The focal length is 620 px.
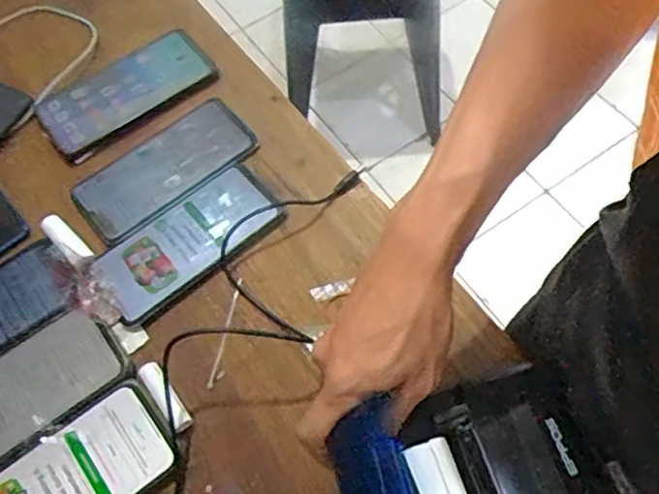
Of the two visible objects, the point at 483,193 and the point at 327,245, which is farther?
the point at 327,245

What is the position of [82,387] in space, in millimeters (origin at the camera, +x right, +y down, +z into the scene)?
(-191, 109, 481)

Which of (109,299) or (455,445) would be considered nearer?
(455,445)

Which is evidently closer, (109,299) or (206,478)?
(206,478)

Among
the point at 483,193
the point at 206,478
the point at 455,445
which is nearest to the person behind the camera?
the point at 483,193

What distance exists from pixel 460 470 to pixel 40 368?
33.1 cm

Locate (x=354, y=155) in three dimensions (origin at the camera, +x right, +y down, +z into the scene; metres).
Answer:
(0.061, -0.225, 1.526)

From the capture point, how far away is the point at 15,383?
49.0 cm

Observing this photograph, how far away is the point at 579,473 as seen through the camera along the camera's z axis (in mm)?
371

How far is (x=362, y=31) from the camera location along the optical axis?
4.921 feet

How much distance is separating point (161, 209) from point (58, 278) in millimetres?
102

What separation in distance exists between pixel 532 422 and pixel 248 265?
259 millimetres

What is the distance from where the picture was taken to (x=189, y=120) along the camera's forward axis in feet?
1.95

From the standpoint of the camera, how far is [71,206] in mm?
551

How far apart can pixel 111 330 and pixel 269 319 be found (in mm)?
127

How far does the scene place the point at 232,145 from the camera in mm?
577

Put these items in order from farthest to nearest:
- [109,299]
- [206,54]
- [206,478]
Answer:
[206,54] > [109,299] > [206,478]

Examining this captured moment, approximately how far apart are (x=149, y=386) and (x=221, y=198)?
0.574 ft

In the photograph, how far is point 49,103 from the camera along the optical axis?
602 mm

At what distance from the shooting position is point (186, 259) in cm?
52.7

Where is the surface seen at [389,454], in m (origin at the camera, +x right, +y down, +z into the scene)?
(0.033, 0.115, 0.343)

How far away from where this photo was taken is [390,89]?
5.087 feet

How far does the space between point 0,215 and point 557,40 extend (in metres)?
0.48
